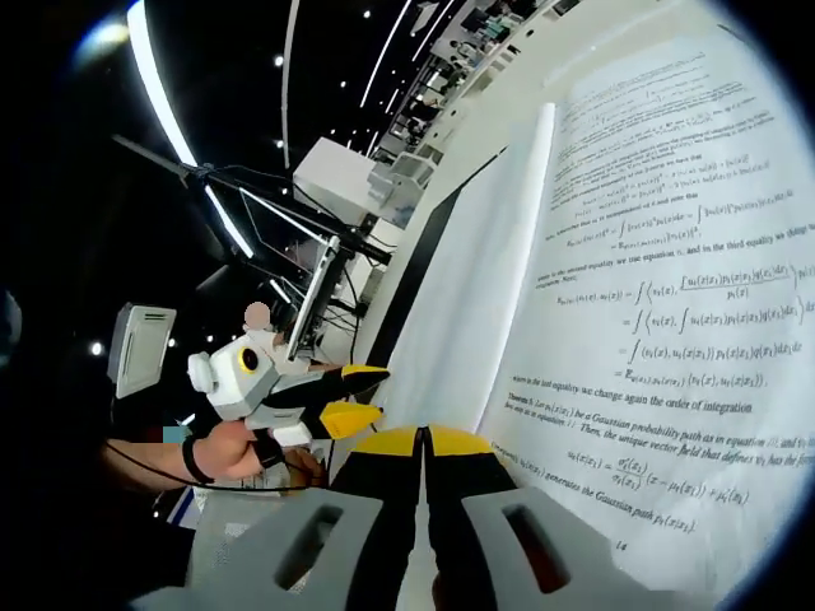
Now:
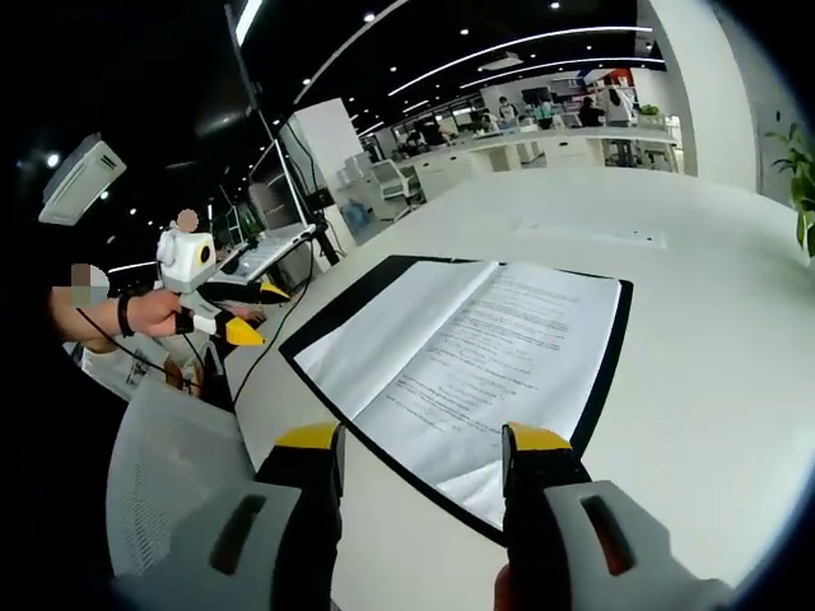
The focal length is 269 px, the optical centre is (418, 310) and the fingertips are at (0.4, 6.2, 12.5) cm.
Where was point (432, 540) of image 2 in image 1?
out of view
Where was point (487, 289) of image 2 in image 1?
[569, 128]
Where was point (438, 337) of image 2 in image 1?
[549, 246]
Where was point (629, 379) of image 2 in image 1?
out of view
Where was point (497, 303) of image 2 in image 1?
[604, 126]
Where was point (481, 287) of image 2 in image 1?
[557, 133]
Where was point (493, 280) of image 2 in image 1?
[567, 115]
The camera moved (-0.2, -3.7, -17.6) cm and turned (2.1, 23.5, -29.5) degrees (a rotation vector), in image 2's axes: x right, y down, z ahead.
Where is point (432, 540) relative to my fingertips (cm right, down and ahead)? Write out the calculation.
Same point in image 1: out of view, so can't triangulate
Depth ~ 14.3 cm
Right of the camera ~ 1.0 cm
Down from the camera ~ 16.8 cm
Offset = (right, down, depth) - fingertips = (1.0, 16.8, 14.3) - (0.4, 6.2, 12.5) = (0.6, 10.6, 1.8) cm
Between the fingers? no
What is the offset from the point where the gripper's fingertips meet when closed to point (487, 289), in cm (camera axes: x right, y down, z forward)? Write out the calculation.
Same point in image 1: (569, 128)
Lens distortion: too large to triangulate
Depth ~ 34.4 cm
Right of the camera ~ 9.1 cm
Down from the camera ~ -2.8 cm
Offset = (right, down, depth) - fingertips = (9.1, -2.8, 34.4) - (0.4, 6.2, 12.5) = (8.7, -9.0, 21.9) cm
Between the fingers? no
